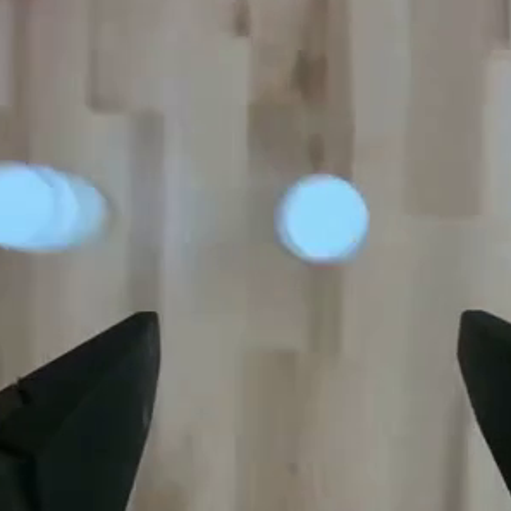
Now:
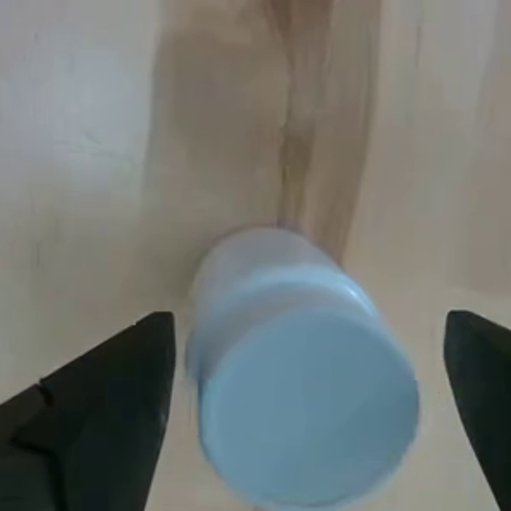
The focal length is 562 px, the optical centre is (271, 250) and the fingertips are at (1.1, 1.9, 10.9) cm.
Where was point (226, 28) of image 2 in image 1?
[279, 95]
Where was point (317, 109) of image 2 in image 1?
[324, 131]
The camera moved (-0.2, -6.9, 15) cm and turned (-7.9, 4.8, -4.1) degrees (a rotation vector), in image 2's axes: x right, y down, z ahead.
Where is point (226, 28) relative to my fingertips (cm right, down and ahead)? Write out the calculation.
Same point in image 1: (279, 95)
Lens distortion: small, but there's too little parallax to triangulate reliably
Depth by eye ≈ 14.4 cm
Right of the camera = (x - centre x) × depth / focal length = (226 - 271) × 14.4 / 562 = -1.2 cm
Down from the camera = (y - centre y) × depth / focal length = (28 - 250) × 14.4 / 562 = -5.7 cm
Offset = (right, down, depth) - fingertips = (-1.2, -5.7, 14.4) - (1.1, 1.9, 10.9) = (-2.3, -7.6, 3.5) cm
Between the fingers? no
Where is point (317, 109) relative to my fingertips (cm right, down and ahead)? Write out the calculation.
Same point in image 1: (324, 131)
Lens distortion: small
With the camera's turn undone = (324, 131) rotated by (7.9, -4.8, 4.1) degrees = (289, 51)
Parallax in y = 51 - 109 = -58 px
Pixels from centre = 51 - 250 = -199 px
Depth = (focal length × move down - pixels from centre × move ahead) / parallax = (562 × (-6.9) - (-199) × 15) / (-58) = (-3877.8 - (-2985)) / (-58) = -892.8 / (-58) = 15.4 cm
Right of the camera = (x - centre x) × depth / focal length = (317 - 271) × 15.4 / 562 = 1.3 cm
Down from the camera = (y - centre y) × depth / focal length = (109 - 250) × 15.4 / 562 = -3.9 cm
Offset = (right, down, depth) - fingertips = (1.3, -3.9, 15.4) - (1.1, 1.9, 10.9) = (0.2, -5.8, 4.5) cm
Between the fingers? no
